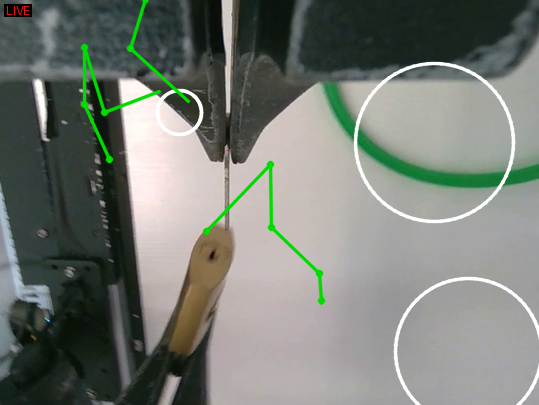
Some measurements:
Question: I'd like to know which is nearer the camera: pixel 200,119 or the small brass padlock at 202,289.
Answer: pixel 200,119

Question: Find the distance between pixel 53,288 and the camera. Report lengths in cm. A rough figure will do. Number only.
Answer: 44

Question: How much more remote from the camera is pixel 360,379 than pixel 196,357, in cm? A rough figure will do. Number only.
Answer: 29

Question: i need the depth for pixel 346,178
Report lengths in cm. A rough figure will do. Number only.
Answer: 40

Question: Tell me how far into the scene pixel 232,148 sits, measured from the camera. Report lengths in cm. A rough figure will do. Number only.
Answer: 13

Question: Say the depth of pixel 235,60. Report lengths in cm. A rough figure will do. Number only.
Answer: 7

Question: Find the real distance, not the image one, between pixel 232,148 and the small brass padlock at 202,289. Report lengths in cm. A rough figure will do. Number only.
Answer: 6

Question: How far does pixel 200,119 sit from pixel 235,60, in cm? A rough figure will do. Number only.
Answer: 3

